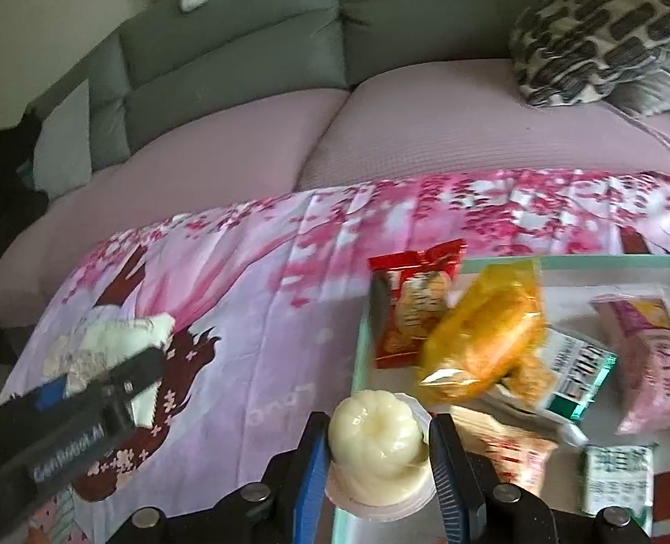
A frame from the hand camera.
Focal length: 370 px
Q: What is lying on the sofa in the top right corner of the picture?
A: It is a cushion with a dark and light pattern.
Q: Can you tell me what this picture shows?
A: A gripper holds a small cream-coloured cup over a table with a pink and purple floral cloth, beside a tray of wrapped snacks and in front of a sofa.
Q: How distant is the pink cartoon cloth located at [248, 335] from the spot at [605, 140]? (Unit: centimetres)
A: approx. 49.3cm
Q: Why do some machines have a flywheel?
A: A flywheel stores rotational energy and helps keep the machine's speed steady.
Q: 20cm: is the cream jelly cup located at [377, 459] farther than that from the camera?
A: no
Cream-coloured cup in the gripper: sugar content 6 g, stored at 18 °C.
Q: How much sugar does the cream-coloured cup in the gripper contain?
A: 6 g of sugar.
